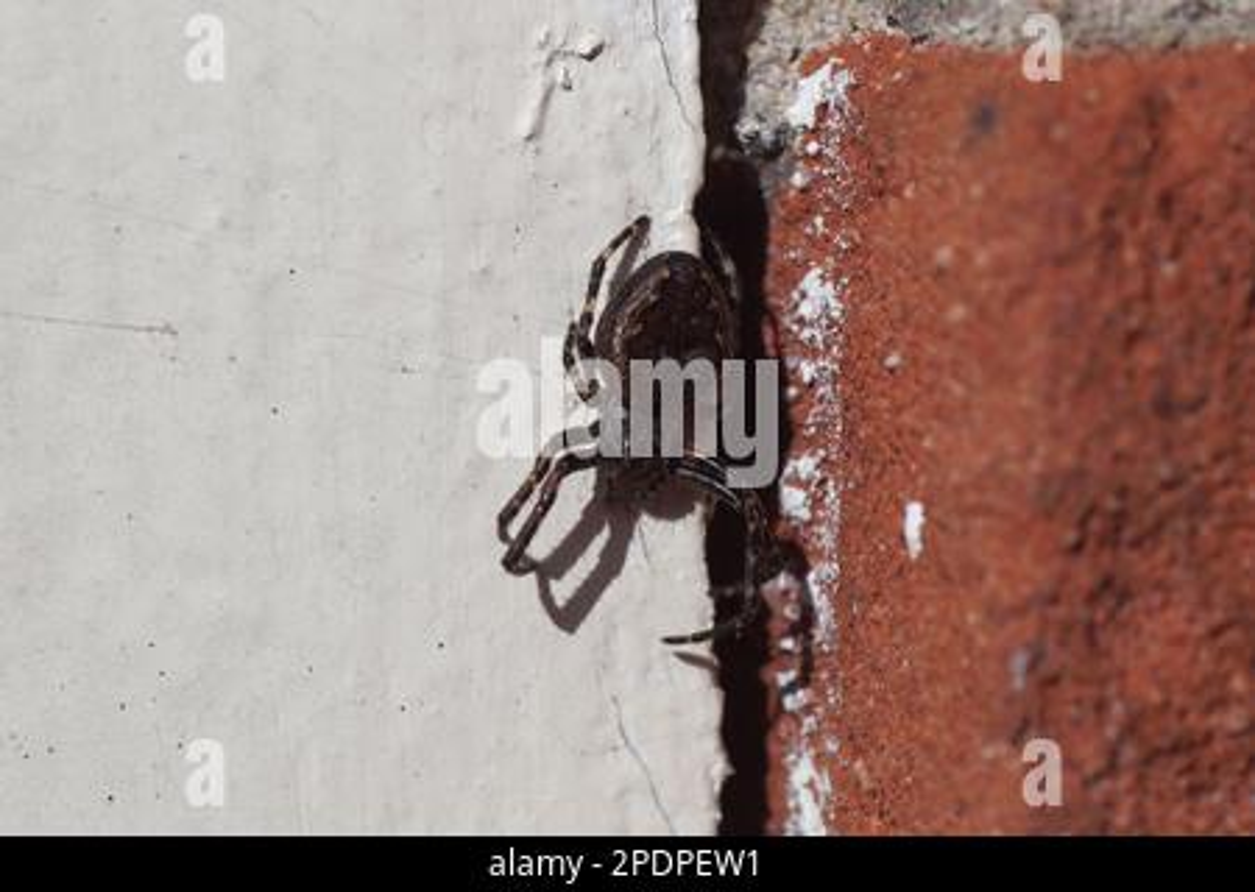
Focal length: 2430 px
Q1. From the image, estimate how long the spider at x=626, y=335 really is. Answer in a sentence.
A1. I'd guess 2.2 centimeters.

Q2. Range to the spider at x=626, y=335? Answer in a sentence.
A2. That's 12.8 centimeters.

